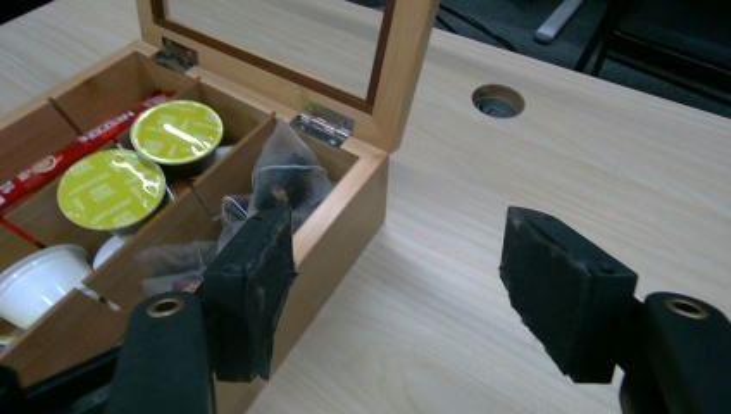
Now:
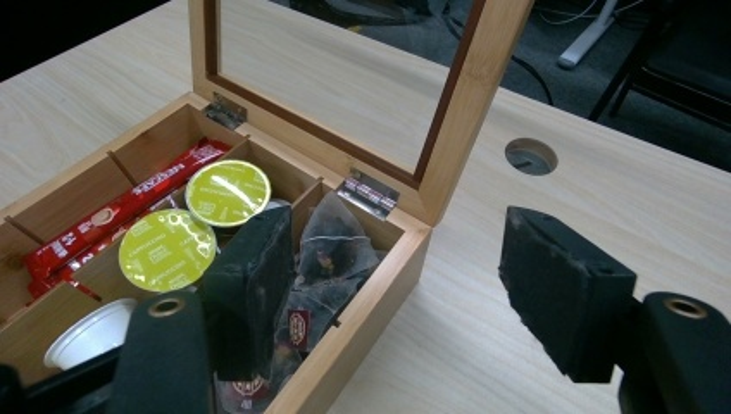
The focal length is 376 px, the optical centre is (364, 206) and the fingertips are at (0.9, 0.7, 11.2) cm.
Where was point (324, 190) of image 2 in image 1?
[277, 123]
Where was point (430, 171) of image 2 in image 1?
[381, 92]
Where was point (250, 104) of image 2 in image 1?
[200, 45]
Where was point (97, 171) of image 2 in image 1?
[37, 119]
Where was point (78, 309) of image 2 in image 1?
[14, 252]
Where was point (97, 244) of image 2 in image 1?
[38, 190]
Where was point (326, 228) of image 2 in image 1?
[280, 160]
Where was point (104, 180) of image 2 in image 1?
[45, 129]
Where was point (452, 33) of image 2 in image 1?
out of view
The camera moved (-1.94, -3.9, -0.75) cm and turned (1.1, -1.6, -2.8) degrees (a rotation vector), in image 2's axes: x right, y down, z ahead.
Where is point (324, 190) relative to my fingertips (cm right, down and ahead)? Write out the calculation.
Same point in image 1: (277, 123)
Lens distortion: small
Without the rotation = (277, 123) rotated by (-1.1, 1.6, 2.8) degrees = (292, 127)
Shift in y = 127 - 190 = -63 px
Pixels from centre = 127 - 206 = -79 px
Depth = (focal length * move down - pixels from centre * move ahead) / shift = (376 * (-3.9) - (-79) * (-0.75)) / (-63) = (-1466.4 - 59.25) / (-63) = -1525.65 / (-63) = 24.2 cm
Right of the camera = (x - centre x) * depth / focal length = (324 - 364) * 24.2 / 376 = -2.6 cm
Down from the camera = (y - centre y) * depth / focal length = (190 - 206) * 24.2 / 376 = -1.0 cm
From the fingertips = (right, down, depth) - fingertips = (-2.6, -1.0, 24.2) - (0.9, 0.7, 11.2) = (-3.5, -1.7, 13.0) cm
Between the fingers? no
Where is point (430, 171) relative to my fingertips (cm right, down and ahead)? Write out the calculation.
Same point in image 1: (381, 92)
Lens distortion: small
Without the rotation = (381, 92) rotated by (-1.1, 1.6, 2.8) degrees = (397, 101)
Shift in y = 101 - 171 = -70 px
Pixels from centre = 101 - 206 = -105 px
Depth = (focal length * move down - pixels from centre * move ahead) / shift = (376 * (-3.9) - (-105) * (-0.75)) / (-70) = (-1466.4 - 78.75) / (-70) = -1545.15 / (-70) = 22.1 cm
Right of the camera = (x - centre x) * depth / focal length = (430 - 364) * 22.1 / 376 = 3.9 cm
Down from the camera = (y - centre y) * depth / focal length = (171 - 206) * 22.1 / 376 = -2.1 cm
From the fingertips = (right, down, depth) - fingertips = (3.9, -2.1, 22.1) - (0.9, 0.7, 11.2) = (3.0, -2.8, 10.9) cm
Between the fingers? no
